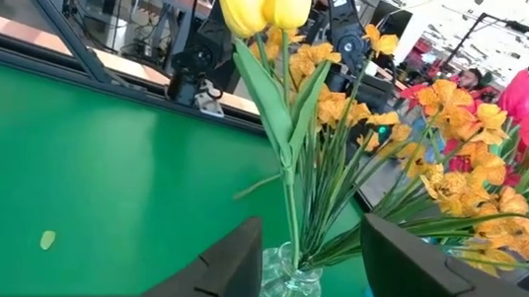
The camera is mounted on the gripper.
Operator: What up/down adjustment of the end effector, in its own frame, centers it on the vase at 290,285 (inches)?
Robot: Down by 5.3 in.
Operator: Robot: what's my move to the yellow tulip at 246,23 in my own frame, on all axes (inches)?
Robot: Left by 1.4 in, up by 3.2 in and forward by 6.6 in.
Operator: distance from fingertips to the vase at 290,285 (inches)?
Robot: ~7.5 in.
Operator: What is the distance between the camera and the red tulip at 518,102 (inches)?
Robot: ~12.3 in.
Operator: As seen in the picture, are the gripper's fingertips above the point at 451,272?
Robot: Yes.
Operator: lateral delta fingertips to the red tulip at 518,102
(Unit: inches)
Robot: Right by 8.9 in.
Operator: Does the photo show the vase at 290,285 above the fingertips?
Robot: No.
